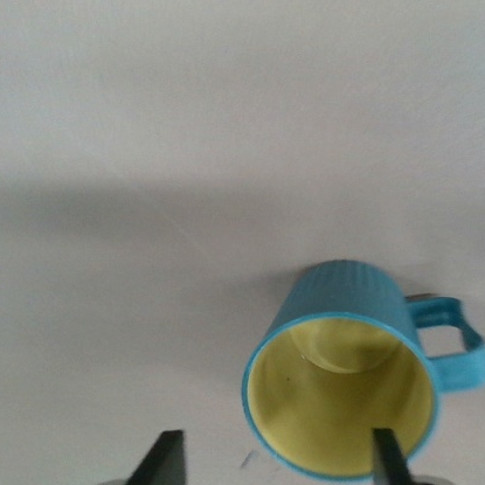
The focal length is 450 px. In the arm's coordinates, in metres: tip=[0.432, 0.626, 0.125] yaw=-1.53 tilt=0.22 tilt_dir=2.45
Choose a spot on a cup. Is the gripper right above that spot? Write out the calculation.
Cup: at (340, 368)
Where the gripper would land: (316, 330)
Error right in the image ~ 0.015 m
Error up in the image ~ -0.025 m
Image right, in the arm's axes = (cos(yaw), sin(yaw)) = (cos(-1.53), sin(-1.53)) = (0.041, -0.999)
Image up, in the arm's axes = (-sin(yaw), cos(yaw)) = (0.999, 0.041)
Move = error right * image right + error up * image up = 0.015 * (0.041, -0.999) + (-0.025) * (0.999, 0.041) = (-0.024, -0.016) m
New position = tip + move = (0.432, 0.626) + (-0.024, -0.016) = (0.408, 0.610) m
Length of the move = sqrt((-0.024)**2 + (-0.016)**2) = 0.029 m
Lined up (within 0.02 m)? 0.029 >= 0.02, so no
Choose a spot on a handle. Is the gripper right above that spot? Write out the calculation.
Handle: at (462, 371)
Where the gripper would land: (316, 330)
Error right in the image ~ 0.077 m
Error up in the image ~ 0.000 m
Image right, in the arm's axes = (cos(yaw), sin(yaw)) = (cos(-1.53), sin(-1.53)) = (0.041, -0.999)
Image up, in the arm's axes = (-sin(yaw), cos(yaw)) = (0.999, 0.041)
Move = error right * image right + error up * image up = 0.077 * (0.041, -0.999) + 0.000 * (0.999, 0.041) = (0.003, -0.077) m
New position = tip + move = (0.432, 0.626) + (0.003, -0.077) = (0.435, 0.549) m
Length of the move = sqrt(0.003**2 + (-0.077)**2) = 0.077 m
Lined up (within 0.02 m)? 0.077 >= 0.02, so no
